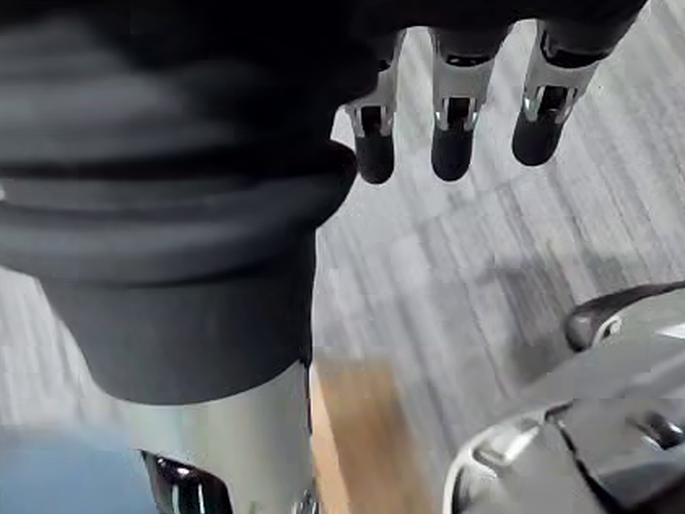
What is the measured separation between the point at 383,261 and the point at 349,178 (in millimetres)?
594

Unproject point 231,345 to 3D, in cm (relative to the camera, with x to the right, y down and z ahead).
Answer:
(-1.5, 1.2, 7.0)

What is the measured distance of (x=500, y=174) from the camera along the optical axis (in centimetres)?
61.4

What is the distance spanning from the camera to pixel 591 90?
0.584 m

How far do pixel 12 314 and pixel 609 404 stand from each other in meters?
1.049

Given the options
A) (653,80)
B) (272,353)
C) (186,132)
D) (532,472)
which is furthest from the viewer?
(653,80)

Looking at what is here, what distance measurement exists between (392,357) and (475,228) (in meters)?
0.196

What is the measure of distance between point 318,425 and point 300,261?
0.502 meters

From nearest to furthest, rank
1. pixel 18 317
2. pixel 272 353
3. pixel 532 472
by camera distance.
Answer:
pixel 272 353 → pixel 532 472 → pixel 18 317

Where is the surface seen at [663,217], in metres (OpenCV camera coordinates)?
(0.357, -0.045, 0.531)

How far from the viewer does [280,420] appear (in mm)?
81

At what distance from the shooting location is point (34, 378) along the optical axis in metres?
0.900

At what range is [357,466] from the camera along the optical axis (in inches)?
22.45

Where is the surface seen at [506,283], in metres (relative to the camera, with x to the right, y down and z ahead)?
(0.202, 0.032, 0.590)

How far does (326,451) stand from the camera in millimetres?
530

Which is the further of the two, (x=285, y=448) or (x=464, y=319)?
(x=464, y=319)

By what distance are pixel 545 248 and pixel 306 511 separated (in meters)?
0.548

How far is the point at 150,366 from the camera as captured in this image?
69mm

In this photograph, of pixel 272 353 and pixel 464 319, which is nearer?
pixel 272 353

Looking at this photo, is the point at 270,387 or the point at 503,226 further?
the point at 503,226

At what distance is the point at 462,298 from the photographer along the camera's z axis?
1.998ft

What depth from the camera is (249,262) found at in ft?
0.209
